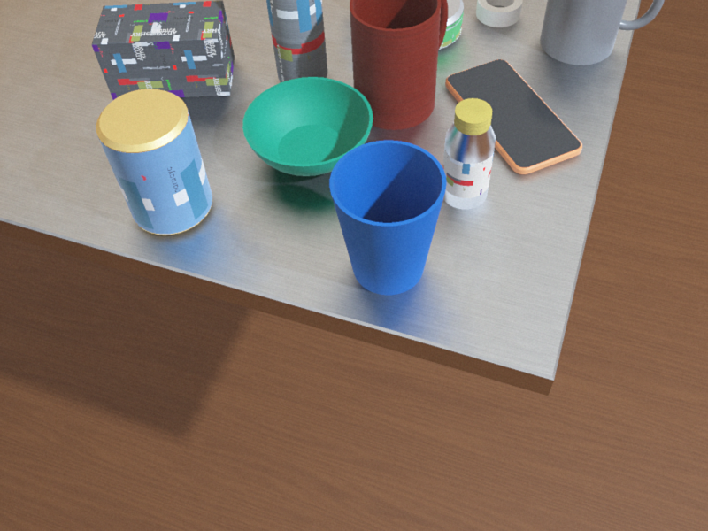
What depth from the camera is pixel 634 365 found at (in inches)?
50.83

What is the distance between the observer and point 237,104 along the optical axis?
2.497ft

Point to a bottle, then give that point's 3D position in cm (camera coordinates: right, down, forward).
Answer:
[469,154], at (9.6, -9.2, 61.0)

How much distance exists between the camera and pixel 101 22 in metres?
0.736

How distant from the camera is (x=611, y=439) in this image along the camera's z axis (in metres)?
1.213

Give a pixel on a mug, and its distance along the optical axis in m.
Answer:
(397, 57), 0.660 m

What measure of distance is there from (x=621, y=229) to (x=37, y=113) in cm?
111.9

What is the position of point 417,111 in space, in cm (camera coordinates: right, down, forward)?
(6.2, -15.0, 71.8)

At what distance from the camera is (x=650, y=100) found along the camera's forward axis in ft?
5.556

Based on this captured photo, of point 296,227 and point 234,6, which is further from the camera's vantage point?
point 234,6

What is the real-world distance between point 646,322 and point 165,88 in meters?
0.974

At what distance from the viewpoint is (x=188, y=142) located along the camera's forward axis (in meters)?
0.602

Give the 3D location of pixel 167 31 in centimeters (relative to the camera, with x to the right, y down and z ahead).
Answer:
(-18.2, -22.9, 72.2)

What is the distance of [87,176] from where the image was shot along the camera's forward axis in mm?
708

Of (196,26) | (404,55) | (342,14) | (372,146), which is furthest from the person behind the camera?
(342,14)

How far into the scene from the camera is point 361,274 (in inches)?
23.61

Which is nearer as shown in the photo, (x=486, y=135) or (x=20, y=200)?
(x=486, y=135)

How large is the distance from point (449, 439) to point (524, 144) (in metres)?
0.662

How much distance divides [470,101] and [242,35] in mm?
339
